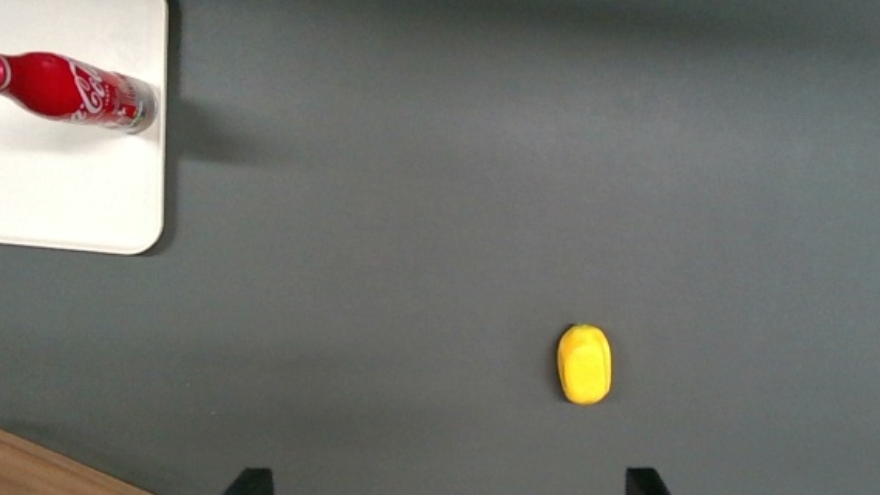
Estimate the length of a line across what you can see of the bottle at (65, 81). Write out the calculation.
Actual size ≈ 4.7 cm
Endpoints: (58, 119), (70, 60)
Size in the image = √((70 − 58)² + (119 − 60)²) = 60 px
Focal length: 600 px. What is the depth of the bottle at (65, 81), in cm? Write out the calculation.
Depth = focal length × actual size ÷ size in the image = 600 × 4.7 ÷ 60 = 47.0 cm
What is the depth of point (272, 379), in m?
0.608
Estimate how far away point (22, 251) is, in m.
0.582
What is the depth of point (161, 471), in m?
0.618
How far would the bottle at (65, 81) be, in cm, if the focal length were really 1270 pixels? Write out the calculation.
Depth = focal length × actual size ÷ size in the image = 1270 × 4.7 ÷ 60 = 99.5 cm
